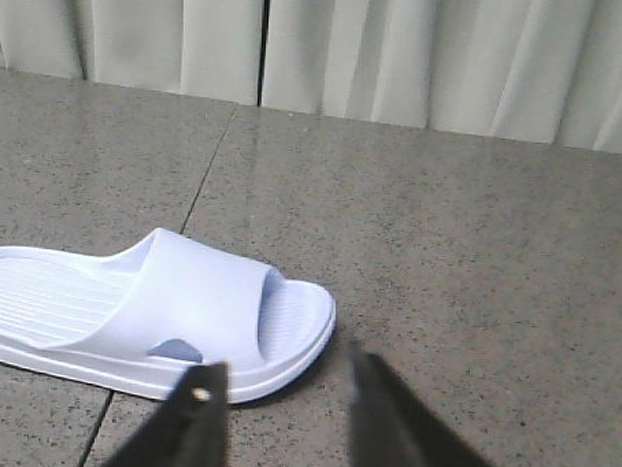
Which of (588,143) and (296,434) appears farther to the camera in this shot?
(588,143)

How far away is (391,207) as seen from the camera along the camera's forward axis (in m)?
0.601

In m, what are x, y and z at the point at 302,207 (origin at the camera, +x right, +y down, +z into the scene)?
(-0.008, -0.023, 0.582)

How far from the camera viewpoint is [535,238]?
586 mm

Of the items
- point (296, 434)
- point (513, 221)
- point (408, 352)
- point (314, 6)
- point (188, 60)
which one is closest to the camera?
point (296, 434)

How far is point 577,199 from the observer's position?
65.7 centimetres

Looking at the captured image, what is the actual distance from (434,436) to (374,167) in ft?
1.913

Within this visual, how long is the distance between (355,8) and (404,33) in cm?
5.6

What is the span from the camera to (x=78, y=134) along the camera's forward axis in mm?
643

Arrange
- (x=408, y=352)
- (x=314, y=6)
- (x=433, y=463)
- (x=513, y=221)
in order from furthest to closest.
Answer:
(x=314, y=6) → (x=513, y=221) → (x=408, y=352) → (x=433, y=463)

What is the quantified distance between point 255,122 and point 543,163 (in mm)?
303

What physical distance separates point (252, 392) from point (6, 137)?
393 mm

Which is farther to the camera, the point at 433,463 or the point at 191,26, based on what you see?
the point at 191,26

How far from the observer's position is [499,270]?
1.768ft

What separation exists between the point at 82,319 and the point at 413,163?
39.1cm

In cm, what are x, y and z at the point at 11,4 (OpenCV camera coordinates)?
(-31.7, -24.2, 70.0)

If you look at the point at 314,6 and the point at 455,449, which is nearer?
the point at 455,449

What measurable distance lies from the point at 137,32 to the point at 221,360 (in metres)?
0.470

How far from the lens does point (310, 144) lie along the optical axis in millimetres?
688

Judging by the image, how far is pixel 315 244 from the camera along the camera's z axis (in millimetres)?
536

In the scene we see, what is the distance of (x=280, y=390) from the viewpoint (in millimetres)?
402

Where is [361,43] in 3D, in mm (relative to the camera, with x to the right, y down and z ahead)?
(52, -199, 709)

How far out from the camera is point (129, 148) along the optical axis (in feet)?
2.082
